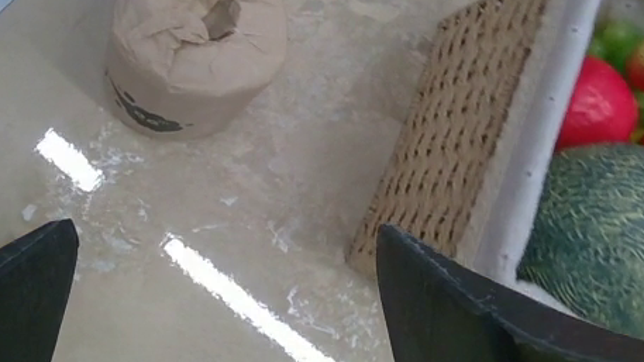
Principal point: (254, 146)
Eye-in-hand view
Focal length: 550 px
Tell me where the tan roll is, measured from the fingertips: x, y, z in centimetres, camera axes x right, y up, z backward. (-2.4, 8.2, -15.9)
